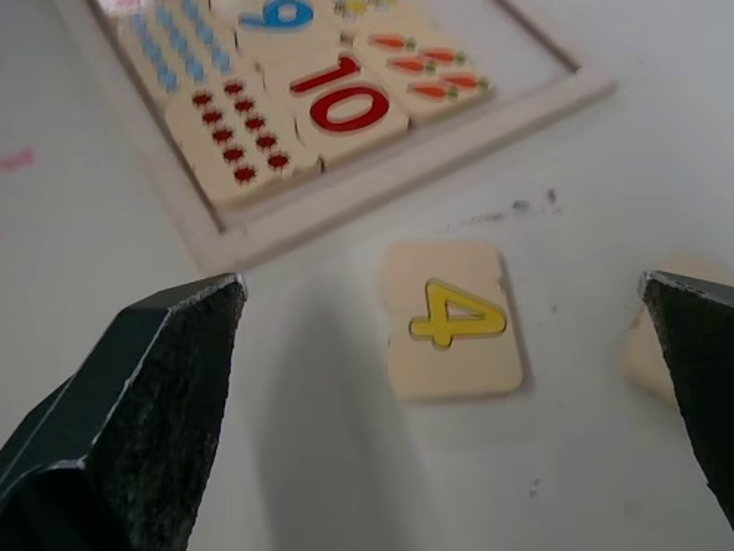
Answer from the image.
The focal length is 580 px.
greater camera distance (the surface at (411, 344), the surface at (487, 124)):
the surface at (487, 124)
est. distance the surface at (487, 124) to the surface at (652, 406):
8.2 cm
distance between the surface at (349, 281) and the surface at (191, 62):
7.7 cm
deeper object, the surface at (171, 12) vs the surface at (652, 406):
the surface at (171, 12)
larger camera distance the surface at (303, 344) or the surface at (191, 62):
the surface at (191, 62)
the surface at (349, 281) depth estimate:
12.9 cm
